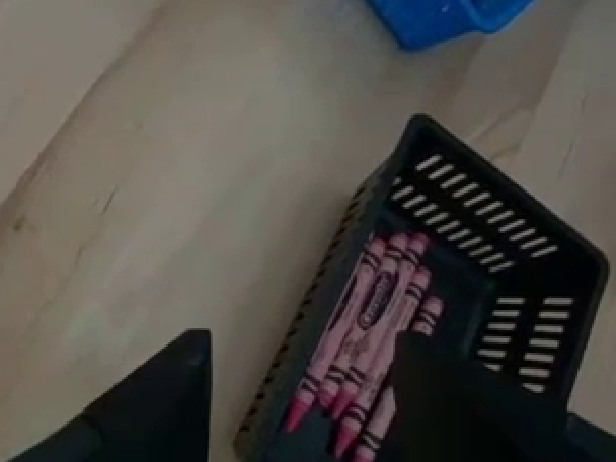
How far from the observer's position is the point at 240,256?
27.2 cm

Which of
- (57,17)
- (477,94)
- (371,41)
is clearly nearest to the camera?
(57,17)

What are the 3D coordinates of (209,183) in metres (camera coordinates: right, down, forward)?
(-0.041, -0.020, 0.272)

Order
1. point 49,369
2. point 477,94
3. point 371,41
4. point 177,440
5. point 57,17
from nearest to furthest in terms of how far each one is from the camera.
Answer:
1. point 177,440
2. point 49,369
3. point 57,17
4. point 371,41
5. point 477,94

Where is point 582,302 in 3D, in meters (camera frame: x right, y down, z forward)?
(0.114, 0.030, 0.285)

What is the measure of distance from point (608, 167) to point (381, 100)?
14.8cm

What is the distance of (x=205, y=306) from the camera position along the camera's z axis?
26.2 centimetres

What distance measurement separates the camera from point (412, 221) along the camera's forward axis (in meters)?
0.303

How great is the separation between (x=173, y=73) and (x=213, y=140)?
3.3 centimetres

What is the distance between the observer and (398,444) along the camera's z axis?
28.6 centimetres

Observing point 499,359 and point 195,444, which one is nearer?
point 195,444

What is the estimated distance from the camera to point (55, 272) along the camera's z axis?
0.781 ft

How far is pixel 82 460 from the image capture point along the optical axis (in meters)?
0.060

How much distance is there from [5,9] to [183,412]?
0.741 ft

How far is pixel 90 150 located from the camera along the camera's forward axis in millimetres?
252

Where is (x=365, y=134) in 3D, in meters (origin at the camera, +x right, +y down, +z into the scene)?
(0.026, -0.045, 0.311)

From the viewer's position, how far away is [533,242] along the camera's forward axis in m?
0.294

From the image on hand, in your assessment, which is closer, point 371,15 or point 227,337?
point 227,337

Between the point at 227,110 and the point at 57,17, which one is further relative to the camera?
the point at 227,110

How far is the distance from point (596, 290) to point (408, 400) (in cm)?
21.4

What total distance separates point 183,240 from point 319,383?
8.1 cm

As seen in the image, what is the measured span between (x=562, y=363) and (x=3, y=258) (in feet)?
0.730

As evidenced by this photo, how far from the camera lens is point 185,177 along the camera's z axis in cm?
26.8
